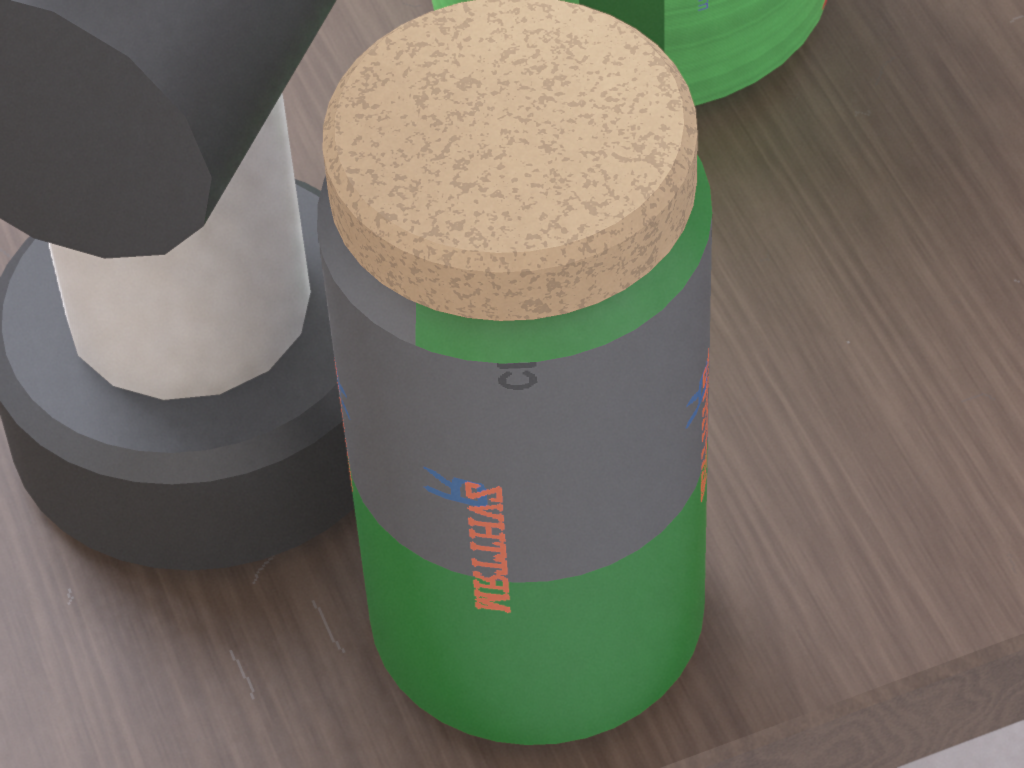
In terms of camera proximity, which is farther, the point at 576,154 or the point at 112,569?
the point at 112,569

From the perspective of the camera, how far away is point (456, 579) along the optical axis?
0.50 metres

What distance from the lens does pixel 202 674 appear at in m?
0.56

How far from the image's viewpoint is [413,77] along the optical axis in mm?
461

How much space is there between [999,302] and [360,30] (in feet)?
0.50

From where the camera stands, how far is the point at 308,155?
634mm

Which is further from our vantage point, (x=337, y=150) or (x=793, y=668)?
(x=793, y=668)

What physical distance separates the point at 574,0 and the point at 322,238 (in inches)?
6.08

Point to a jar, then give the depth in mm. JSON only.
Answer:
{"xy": [522, 361], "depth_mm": 452}

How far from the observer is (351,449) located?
502mm

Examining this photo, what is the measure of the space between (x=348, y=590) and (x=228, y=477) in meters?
0.04

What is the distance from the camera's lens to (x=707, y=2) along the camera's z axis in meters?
0.61

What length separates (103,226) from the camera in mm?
499

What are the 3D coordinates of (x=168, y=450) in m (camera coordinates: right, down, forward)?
(-0.061, 0.012, 0.544)

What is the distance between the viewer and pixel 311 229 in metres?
0.57

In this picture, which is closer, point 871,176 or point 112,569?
point 112,569

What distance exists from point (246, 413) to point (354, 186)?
0.11m

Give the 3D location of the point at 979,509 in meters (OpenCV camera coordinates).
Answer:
(0.088, 0.024, 0.572)
